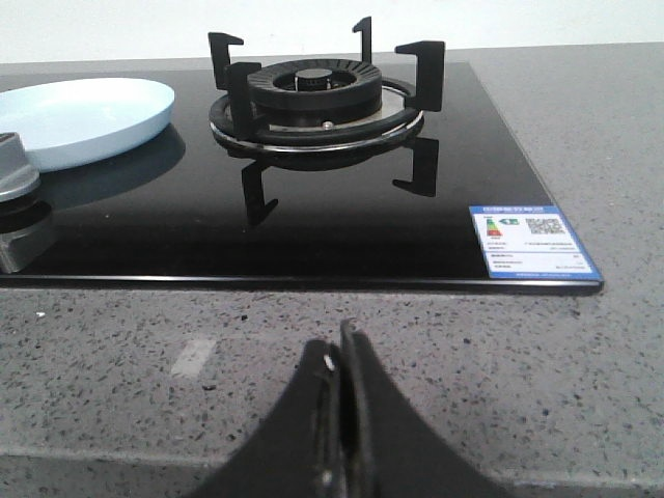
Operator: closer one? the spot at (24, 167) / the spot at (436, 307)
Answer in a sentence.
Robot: It looks like the spot at (436, 307) is nearer.
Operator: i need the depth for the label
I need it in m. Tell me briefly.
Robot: 0.247m, roughly.
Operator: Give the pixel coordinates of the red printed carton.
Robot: I can't find the red printed carton in this picture.
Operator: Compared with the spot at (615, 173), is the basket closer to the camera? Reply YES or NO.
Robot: No basket in view, so I can't say.
